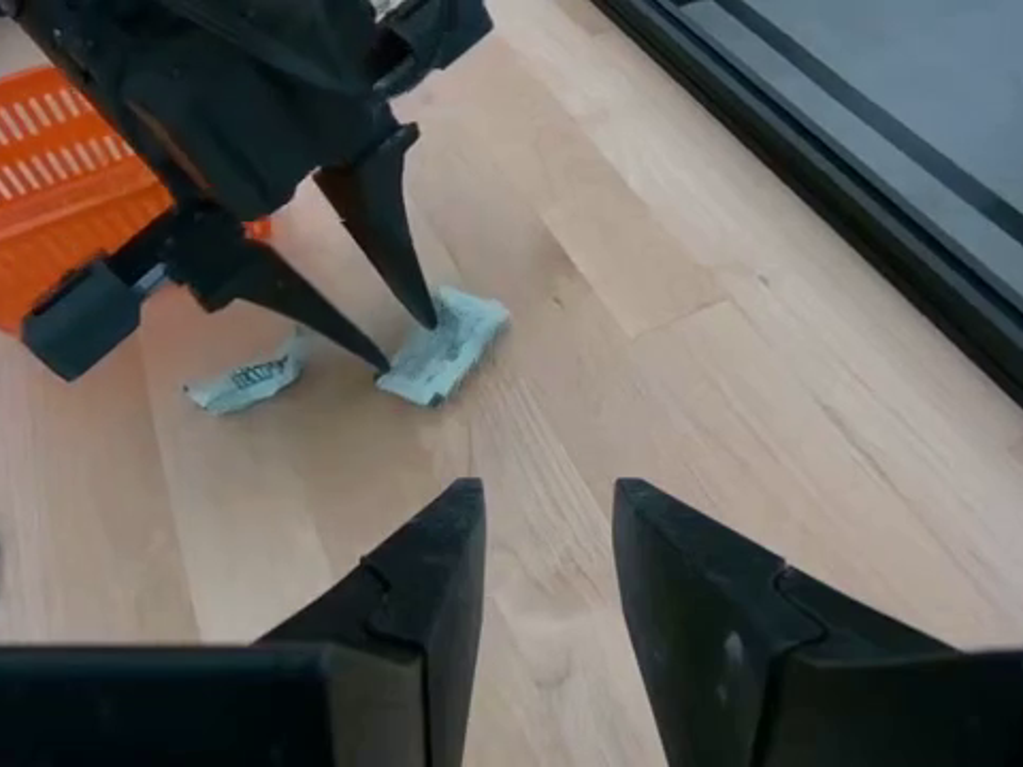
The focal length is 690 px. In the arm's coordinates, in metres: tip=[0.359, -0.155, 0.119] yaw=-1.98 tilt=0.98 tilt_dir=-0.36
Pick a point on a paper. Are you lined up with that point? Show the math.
Paper: pixel (226, 395)
Spot straight below the gripper: (545, 687)
Offset right in the image ≈ -0.119 m
Offset up in the image ≈ 0.105 m
Image right, in the arm's axes = (cos(yaw), sin(yaw)) = (cos(-1.98), sin(-1.98)) = (-0.398, -0.917)
Image up, in the arm's axes = (-sin(yaw), cos(yaw)) = (0.917, -0.398)
Move = offset right × image right + offset up × image up = -0.119 × (-0.398, -0.917) + 0.105 × (0.917, -0.398) = (0.144, 0.067) m
Target = tip + move = (0.359, -0.155) + (0.144, 0.067) = (0.503, -0.088) m
Distance to move = √(0.144² + 0.067²) = 0.159 m
Lined up (within 0.02 m)? 0.159 ≥ 0.02, so no
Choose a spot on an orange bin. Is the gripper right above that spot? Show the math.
Orange bin: pixel (18, 188)
Spot straight below the gripper: (545, 687)
Offset right in the image ≈ -0.250 m
Offset up in the image ≈ 0.229 m
Image right, in the arm's axes = (cos(yaw), sin(yaw)) = (cos(-1.98), sin(-1.98)) = (-0.398, -0.917)
Image up, in the arm's axes = (-sin(yaw), cos(yaw)) = (0.917, -0.398)
Move = offset right × image right + offset up × image up = -0.250 × (-0.398, -0.917) + 0.229 × (0.917, -0.398) = (0.309, 0.138) m
Target = tip + move = (0.359, -0.155) + (0.309, 0.138) = (0.668, -0.017) m
Distance to move = √(0.309² + 0.138²) = 0.338 m
Lined up (within 0.02 m)? 0.338 ≥ 0.02, so no
